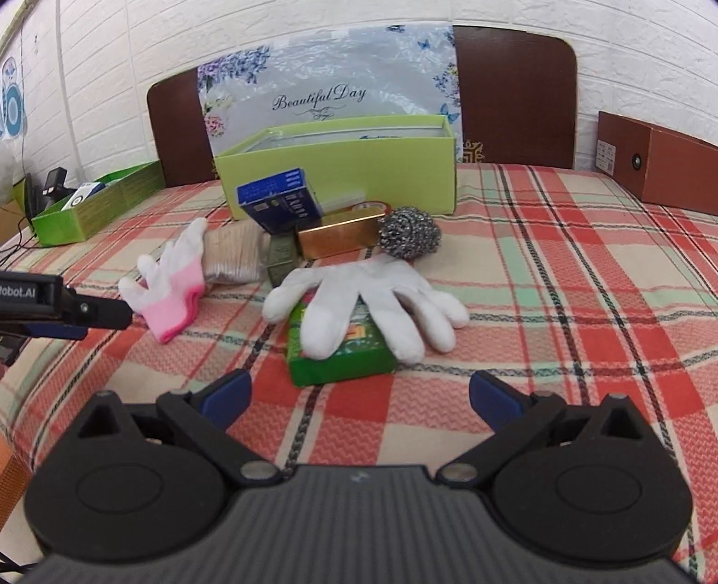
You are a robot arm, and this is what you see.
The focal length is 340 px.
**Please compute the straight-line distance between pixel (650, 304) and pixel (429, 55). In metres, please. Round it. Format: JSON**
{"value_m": 0.47}

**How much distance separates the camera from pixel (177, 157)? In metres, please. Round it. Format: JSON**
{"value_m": 0.64}

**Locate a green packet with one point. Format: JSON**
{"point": [339, 345]}

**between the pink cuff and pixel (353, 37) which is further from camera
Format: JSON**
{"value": "pixel (353, 37)"}

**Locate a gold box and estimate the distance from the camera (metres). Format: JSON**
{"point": [339, 236], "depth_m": 0.30}

